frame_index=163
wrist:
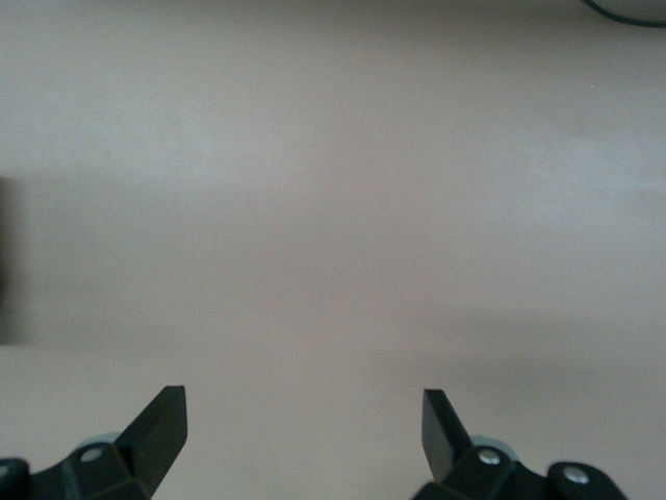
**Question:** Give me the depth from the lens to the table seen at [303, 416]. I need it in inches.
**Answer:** The z-distance from the camera to the table seen at [303, 416] is 23.8 in.

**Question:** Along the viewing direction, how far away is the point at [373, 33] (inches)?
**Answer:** The z-distance from the camera to the point at [373, 33] is 21.9 in.

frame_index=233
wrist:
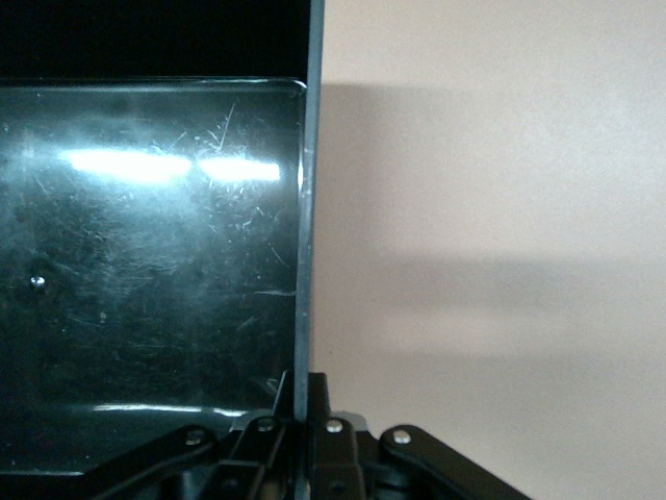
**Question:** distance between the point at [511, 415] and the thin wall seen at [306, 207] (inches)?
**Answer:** The 3D distance between the point at [511, 415] and the thin wall seen at [306, 207] comes to 7.6 in.

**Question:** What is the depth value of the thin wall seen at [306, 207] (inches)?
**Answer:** From the viewpoint of this photo, the thin wall seen at [306, 207] is 4.8 in away.

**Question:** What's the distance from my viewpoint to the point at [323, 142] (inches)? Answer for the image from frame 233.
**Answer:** The point at [323, 142] is at a depth of 8.5 in.

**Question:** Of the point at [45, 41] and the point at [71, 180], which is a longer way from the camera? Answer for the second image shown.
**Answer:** Out of the point at [45, 41] and the point at [71, 180], the one further from the camera is the point at [71, 180].

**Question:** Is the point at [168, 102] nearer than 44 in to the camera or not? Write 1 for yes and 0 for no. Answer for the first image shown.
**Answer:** 1

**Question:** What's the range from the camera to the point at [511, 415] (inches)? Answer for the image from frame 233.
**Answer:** The camera is separated from the point at [511, 415] by 9.3 in.

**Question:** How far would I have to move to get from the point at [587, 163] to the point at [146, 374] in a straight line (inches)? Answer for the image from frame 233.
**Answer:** The point at [146, 374] lies at a distance from the point at [587, 163] of about 10.8 in.

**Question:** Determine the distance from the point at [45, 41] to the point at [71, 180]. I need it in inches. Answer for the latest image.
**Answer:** In the real scene, the point at [45, 41] and the point at [71, 180] are separated by 2.9 in, point to point.

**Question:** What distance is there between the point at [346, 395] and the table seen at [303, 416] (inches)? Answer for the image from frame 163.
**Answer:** The point at [346, 395] and the table seen at [303, 416] are 2.8 in apart.

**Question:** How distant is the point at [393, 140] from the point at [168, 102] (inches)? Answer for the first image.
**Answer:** The direct distance between the point at [168, 102] and the point at [393, 140] works out to 12.8 in.

